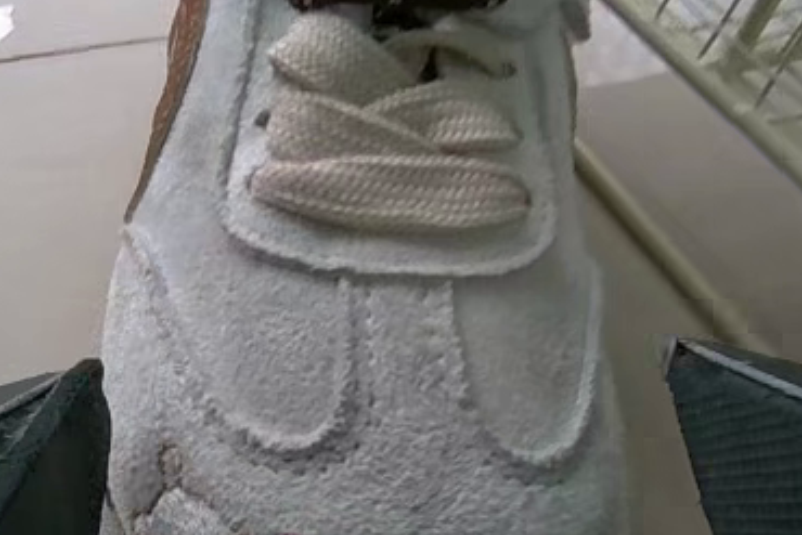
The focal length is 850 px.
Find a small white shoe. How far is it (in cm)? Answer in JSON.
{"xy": [367, 468], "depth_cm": 10.1}
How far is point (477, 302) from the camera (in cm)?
11.0
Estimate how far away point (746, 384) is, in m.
0.087
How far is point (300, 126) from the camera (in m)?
0.118
